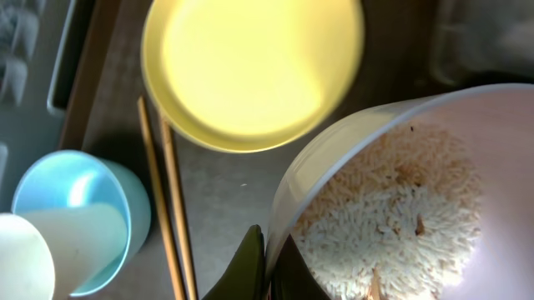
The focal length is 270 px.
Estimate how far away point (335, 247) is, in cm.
12.8
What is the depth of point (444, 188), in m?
0.127
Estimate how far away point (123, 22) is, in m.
0.269
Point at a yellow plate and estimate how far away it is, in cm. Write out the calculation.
Location: (251, 61)
Endpoints: (143, 76), (353, 76)
Size in pixels = 353 - 143 = 210 px
Physical size ~ 17.9 cm
Distance from the camera = focal length * physical size / size in pixels = 270 * 17.9 / 210 = 23.0 cm
